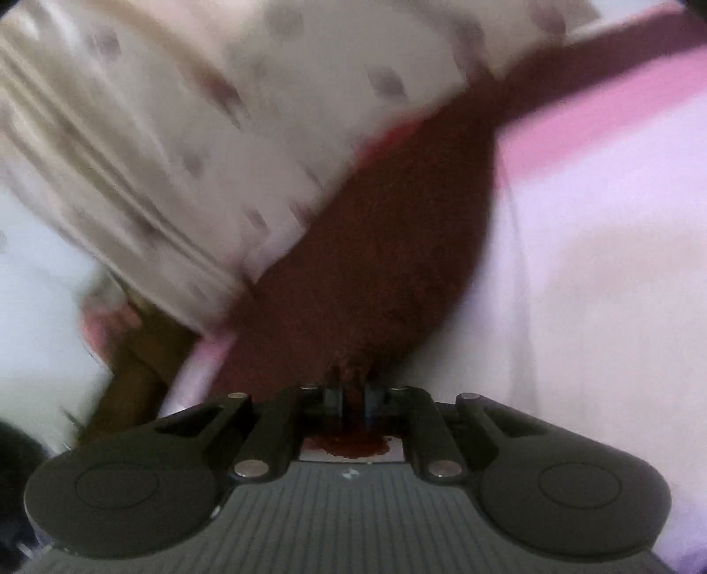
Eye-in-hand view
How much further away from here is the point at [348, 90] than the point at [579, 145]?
~34.9 centimeters

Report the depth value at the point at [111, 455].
~4.7 centimeters

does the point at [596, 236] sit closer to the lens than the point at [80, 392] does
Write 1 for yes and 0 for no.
1

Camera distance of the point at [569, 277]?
~13.8 centimeters

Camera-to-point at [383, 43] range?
~43.9 centimeters

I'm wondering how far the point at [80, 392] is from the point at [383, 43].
~175.9 centimeters

